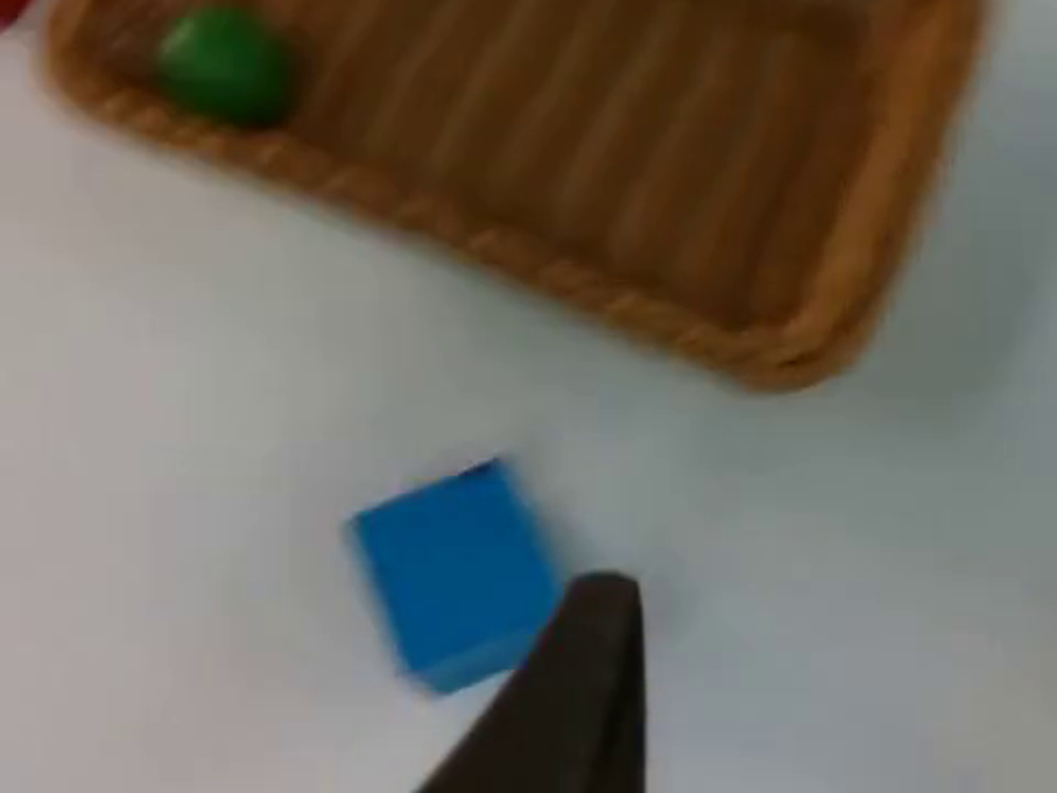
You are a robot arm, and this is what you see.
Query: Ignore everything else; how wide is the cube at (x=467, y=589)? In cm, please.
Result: 4.9
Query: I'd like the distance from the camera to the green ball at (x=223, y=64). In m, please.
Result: 0.465
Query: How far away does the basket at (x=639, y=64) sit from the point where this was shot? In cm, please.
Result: 50.8
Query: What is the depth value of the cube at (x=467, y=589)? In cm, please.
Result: 38.6
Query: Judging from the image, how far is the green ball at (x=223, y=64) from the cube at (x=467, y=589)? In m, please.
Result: 0.207
